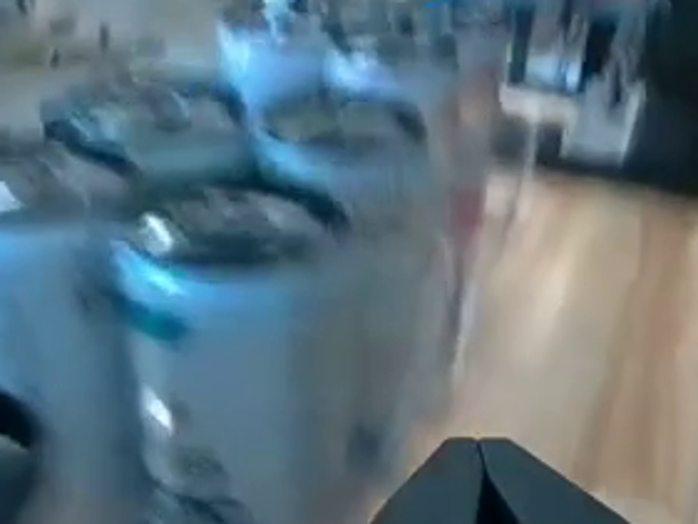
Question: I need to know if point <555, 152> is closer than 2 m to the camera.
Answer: yes

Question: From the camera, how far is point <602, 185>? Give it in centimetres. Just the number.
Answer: 62.7

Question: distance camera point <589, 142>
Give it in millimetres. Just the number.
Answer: 638

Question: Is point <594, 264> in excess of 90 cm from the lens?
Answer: no

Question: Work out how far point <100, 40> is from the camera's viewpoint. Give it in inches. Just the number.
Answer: 150.7

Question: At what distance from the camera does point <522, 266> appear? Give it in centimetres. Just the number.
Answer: 51.0

